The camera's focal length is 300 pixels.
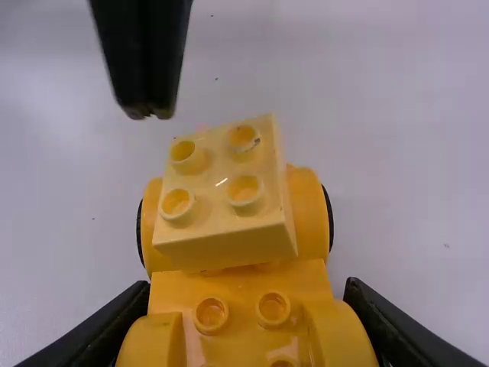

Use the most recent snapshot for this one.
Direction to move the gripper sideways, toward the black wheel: right.
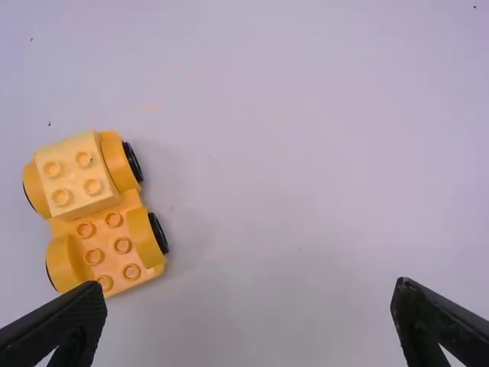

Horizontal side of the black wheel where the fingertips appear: right
